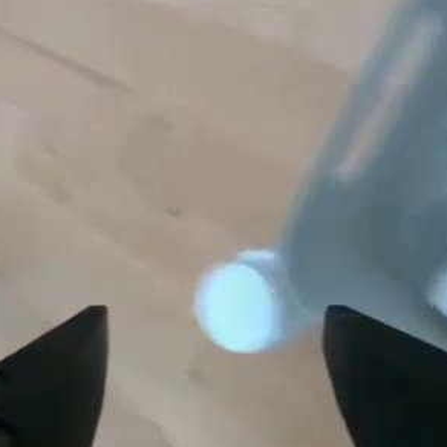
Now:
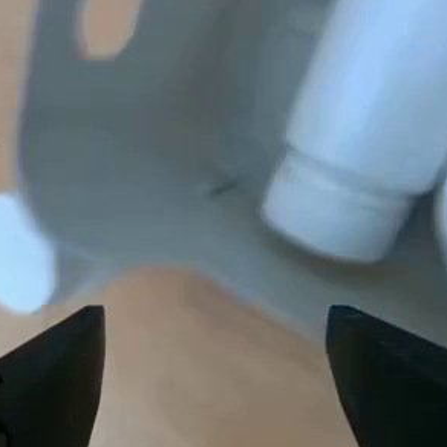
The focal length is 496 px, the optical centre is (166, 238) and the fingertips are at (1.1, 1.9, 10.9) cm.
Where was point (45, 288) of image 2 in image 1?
[264, 332]
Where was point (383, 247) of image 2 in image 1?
out of view
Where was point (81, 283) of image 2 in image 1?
[285, 331]
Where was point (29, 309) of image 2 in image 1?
[247, 346]
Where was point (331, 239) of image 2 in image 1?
out of view
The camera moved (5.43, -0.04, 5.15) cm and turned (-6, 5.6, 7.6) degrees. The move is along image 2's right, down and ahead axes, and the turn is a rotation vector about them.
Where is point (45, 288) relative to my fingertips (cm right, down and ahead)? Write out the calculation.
Same point in image 1: (264, 332)
Lens distortion: small
Without the rotation = (264, 332) rotated by (6, -5.6, -7.6) degrees = (221, 268)
Parallax in x = 221 - 45 = 176 px
Pixels from centre = 221 - 166 = 55 px
Depth = (focal length · move right - pixels from centre · move ahead) / parallax = (496 · 5.43 - 55 · 5.15) / 176 = (2693.28 - 283.25) / 176 = 2410.03 / 176 = 13.7 cm
Right of the camera = (x - centre x) · depth / focal length = (45 - 166) · 13.7 / 496 = -3.3 cm
Down from the camera = (y - centre y) · depth / focal length = (288 - 238) · 13.7 / 496 = 1.4 cm
Offset = (right, down, depth) - fingertips = (-3.3, 1.4, 13.7) - (1.1, 1.9, 10.9) = (-4.4, -0.5, 2.8) cm
If I closed now, would that point be between the fingertips? no
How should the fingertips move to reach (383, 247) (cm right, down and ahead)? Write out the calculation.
Same point in image 1: out of view, so can't triangulate
Depth by eye ≈ 14.0 cm
Right of the camera = (x - centre x) · depth / focal length = (383 - 166) · 14.0 / 496 = 6.1 cm
Down from the camera = (y - centre y) · depth / focal length = (247 - 238) · 14.0 / 496 = 0.3 cm
Offset = (right, down, depth) - fingertips = (6.1, 0.3, 14.0) - (1.1, 1.9, 10.9) = (5.0, -1.6, 3.1) cm
If I closed now, would that point be between the fingertips? no
